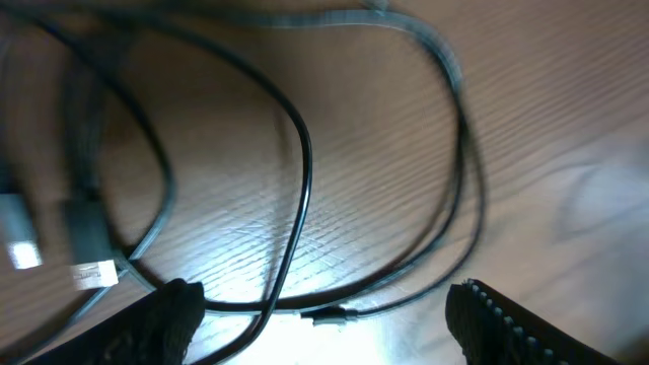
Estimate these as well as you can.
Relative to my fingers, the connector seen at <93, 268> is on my left.
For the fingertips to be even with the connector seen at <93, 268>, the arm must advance 3.7 centimetres.
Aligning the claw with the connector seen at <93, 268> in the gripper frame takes 9.8 centimetres left and 2.1 centimetres down.
